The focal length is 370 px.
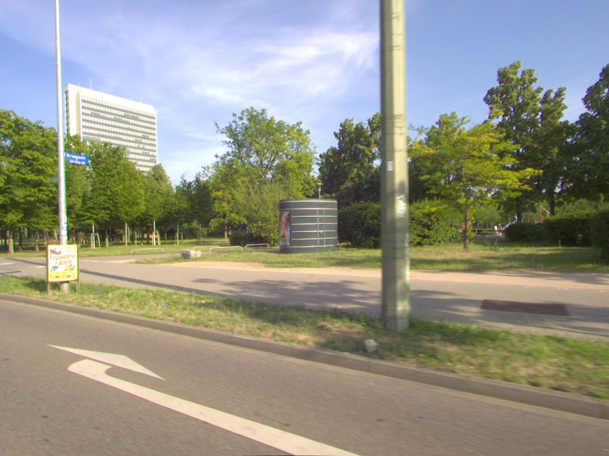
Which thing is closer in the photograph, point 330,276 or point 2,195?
point 330,276

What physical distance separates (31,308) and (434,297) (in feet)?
26.9

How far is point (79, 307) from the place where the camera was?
23.0 ft

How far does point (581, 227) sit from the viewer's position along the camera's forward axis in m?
20.3

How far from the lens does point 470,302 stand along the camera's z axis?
7.20 meters

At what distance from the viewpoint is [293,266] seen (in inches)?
519

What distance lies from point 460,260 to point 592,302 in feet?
25.7

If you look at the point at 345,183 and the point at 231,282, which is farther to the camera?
the point at 345,183

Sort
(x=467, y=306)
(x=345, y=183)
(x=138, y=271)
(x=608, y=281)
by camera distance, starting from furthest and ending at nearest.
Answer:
(x=345, y=183)
(x=138, y=271)
(x=608, y=281)
(x=467, y=306)

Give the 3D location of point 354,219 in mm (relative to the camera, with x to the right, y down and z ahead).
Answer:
(2972, -465, 22426)

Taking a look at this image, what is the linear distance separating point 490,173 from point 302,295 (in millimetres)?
13911

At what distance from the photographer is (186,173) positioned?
38.0m

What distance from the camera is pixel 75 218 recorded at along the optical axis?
1234 inches

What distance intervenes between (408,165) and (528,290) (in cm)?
465

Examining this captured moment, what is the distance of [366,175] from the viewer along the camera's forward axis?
41.3m

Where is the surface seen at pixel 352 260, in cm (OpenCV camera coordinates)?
(195, 126, 1532)

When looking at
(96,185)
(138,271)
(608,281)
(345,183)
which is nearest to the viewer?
(608,281)

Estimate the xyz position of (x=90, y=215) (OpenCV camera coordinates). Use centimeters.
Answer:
(-1744, -96, 2961)

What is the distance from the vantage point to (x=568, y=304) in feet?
22.5

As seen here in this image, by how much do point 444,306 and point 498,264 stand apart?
306 inches

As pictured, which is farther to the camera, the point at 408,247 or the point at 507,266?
the point at 507,266

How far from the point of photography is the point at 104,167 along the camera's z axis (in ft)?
109

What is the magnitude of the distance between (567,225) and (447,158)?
8.44 metres
